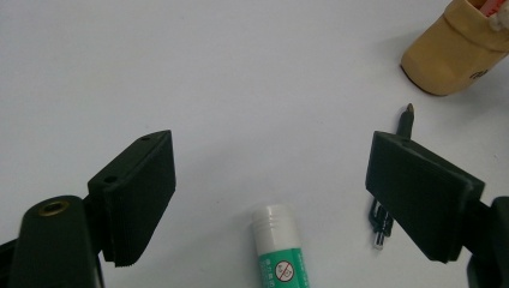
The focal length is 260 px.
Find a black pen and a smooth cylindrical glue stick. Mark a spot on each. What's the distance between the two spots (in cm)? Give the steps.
Black pen: at (381, 219), depth ≈ 18.0 cm
Smooth cylindrical glue stick: at (274, 225), depth ≈ 14.9 cm
Gap in the image plane ≈ 7.7 cm
Depth gap = 18.0 - 14.9 = 3.1 cm
Distance = √(gap in the image plane² + depth gap²) = √(7.7² + 3.1²) = 8.3 cm
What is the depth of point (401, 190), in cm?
8.8
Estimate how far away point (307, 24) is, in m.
0.296
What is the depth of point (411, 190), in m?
0.084
